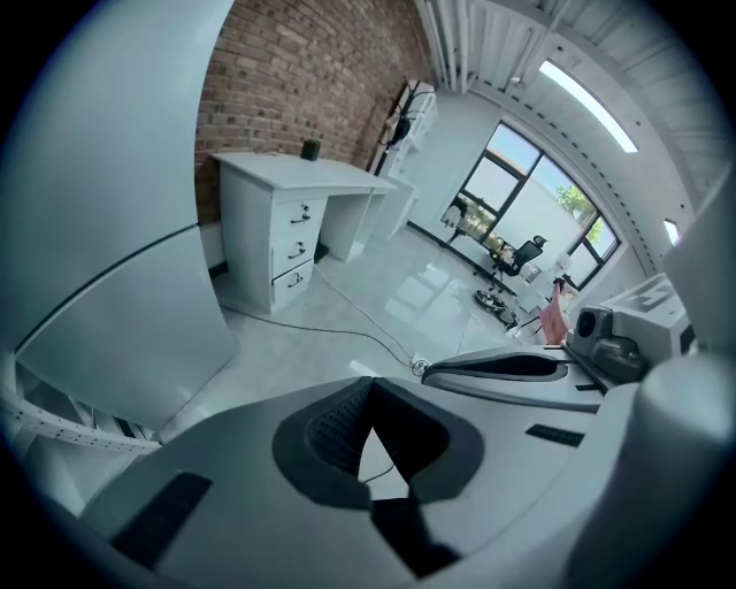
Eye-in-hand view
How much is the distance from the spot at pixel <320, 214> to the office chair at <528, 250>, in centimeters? 339.3
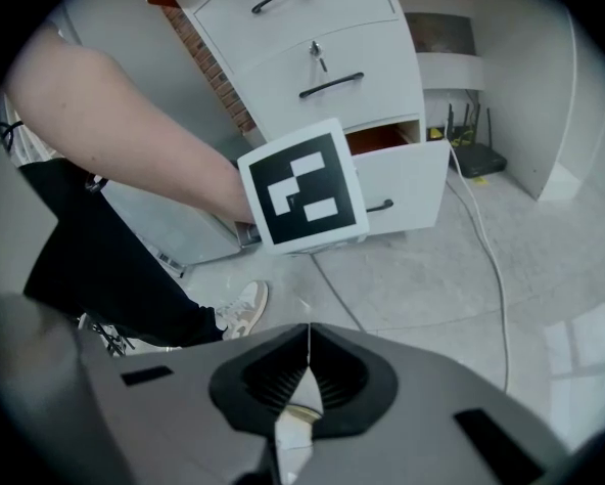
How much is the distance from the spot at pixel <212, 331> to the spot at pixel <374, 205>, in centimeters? 45.8
